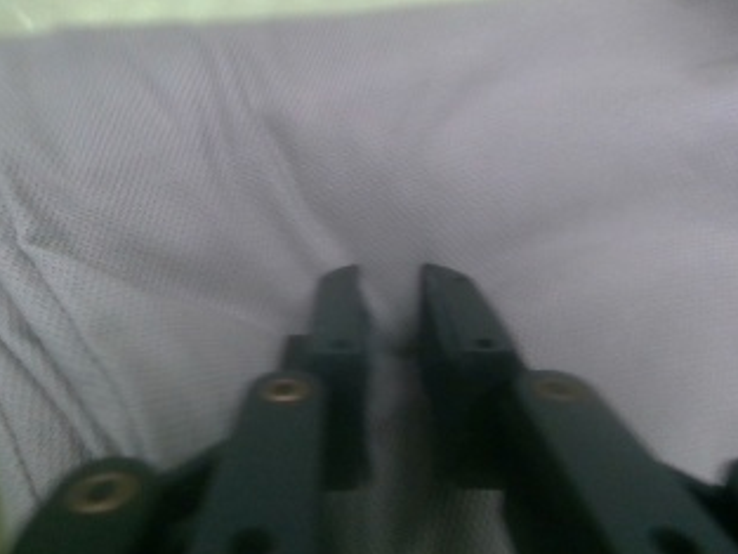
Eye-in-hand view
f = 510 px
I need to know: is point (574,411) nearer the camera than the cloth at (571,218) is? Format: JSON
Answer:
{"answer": true}
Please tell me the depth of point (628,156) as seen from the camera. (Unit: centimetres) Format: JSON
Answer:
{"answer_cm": 12.7}
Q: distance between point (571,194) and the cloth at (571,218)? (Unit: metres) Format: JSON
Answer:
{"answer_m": 0.006}
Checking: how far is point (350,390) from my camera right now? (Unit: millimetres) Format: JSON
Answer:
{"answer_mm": 77}
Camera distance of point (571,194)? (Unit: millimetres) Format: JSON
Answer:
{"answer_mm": 121}
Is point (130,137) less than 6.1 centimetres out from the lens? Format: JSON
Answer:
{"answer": false}
